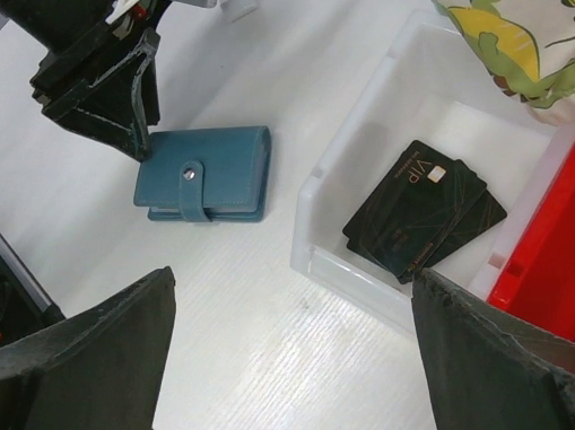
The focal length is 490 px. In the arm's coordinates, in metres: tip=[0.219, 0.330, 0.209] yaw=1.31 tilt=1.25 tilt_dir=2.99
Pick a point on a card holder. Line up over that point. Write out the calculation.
Card holder: at (205, 175)
Spot straight below the gripper: (385, 344)
Offset right in the image ≈ -0.126 m
Offset up in the image ≈ 0.128 m
Image right, in the arm's axes = (cos(yaw), sin(yaw)) = (cos(1.31), sin(1.31)) = (0.258, 0.966)
Image up, in the arm's axes = (-sin(yaw), cos(yaw)) = (-0.966, 0.258)
Move = offset right × image right + offset up × image up = -0.126 × (0.258, 0.966) + 0.128 × (-0.966, 0.258) = (-0.156, -0.089) m
Target = tip + move = (0.219, 0.330) + (-0.156, -0.089) = (0.063, 0.241) m
Length of the move = √((-0.156)² + (-0.089)²) = 0.180 m
Already lined up (within 0.02 m)? 0.180 ≥ 0.02, so no
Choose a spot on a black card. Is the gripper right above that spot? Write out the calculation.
Black card: at (430, 187)
Spot straight below the gripper: (385, 344)
Offset right in the image ≈ 0.039 m
Offset up in the image ≈ 0.105 m
Image right, in the arm's axes = (cos(yaw), sin(yaw)) = (cos(1.31), sin(1.31)) = (0.258, 0.966)
Image up, in the arm's axes = (-sin(yaw), cos(yaw)) = (-0.966, 0.258)
Move = offset right × image right + offset up × image up = 0.039 × (0.258, 0.966) + 0.105 × (-0.966, 0.258) = (-0.091, 0.065) m
Target = tip + move = (0.219, 0.330) + (-0.091, 0.065) = (0.128, 0.395) m
Length of the move = √((-0.091)² + 0.065²) = 0.112 m
Lined up (within 0.02 m)? 0.112 ≥ 0.02, so no
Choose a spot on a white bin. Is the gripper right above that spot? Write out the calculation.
White bin: at (434, 102)
Spot straight below the gripper: (385, 344)
Offset right in the image ≈ 0.049 m
Offset up in the image ≈ 0.174 m
Image right, in the arm's axes = (cos(yaw), sin(yaw)) = (cos(1.31), sin(1.31)) = (0.258, 0.966)
Image up, in the arm's axes = (-sin(yaw), cos(yaw)) = (-0.966, 0.258)
Move = offset right × image right + offset up × image up = 0.049 × (0.258, 0.966) + 0.174 × (-0.966, 0.258) = (-0.155, 0.092) m
Target = tip + move = (0.219, 0.330) + (-0.155, 0.092) = (0.064, 0.422) m
Length of the move = √((-0.155)² + 0.092²) = 0.180 m
Lined up (within 0.02 m)? 0.180 ≥ 0.02, so no
